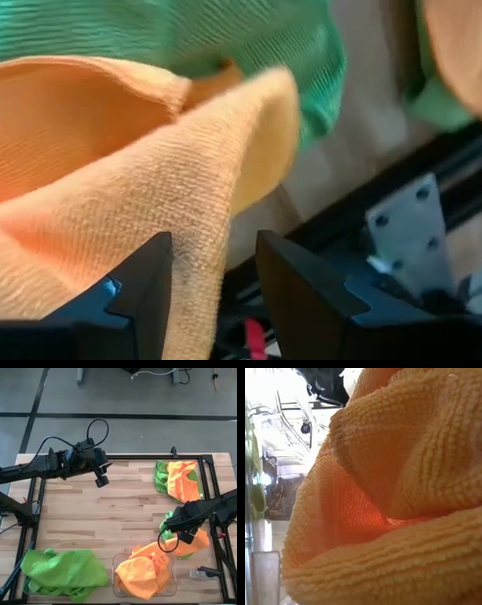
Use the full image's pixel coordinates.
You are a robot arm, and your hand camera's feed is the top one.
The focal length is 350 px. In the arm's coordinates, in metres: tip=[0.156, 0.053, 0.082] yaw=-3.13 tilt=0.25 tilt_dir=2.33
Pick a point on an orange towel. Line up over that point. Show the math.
Orange towel: at (197, 231)
Spot straight below the gripper: (223, 247)
Error right in the picture ≈ -0.008 m
Error up in the picture ≈ 0.005 m
Picture right, in the arm's axes = (cos(yaw), sin(yaw)) = (cos(-3.13), sin(-3.13)) = (-1.000, -0.012)
Picture up, in the arm's axes = (-sin(yaw), cos(yaw)) = (0.012, -1.000)
Move = error right × picture right + error up × picture up = -0.008 × (-1.000, -0.012) + 0.005 × (0.012, -1.000) = (0.008, -0.005) m
New position = tip + move = (0.156, 0.053) + (0.008, -0.005) = (0.164, 0.048) m
Distance to move = √(0.008² + (-0.005)²) = 0.009 m
Already lined up (within 0.02 m)? 0.009 < 0.02, so yes
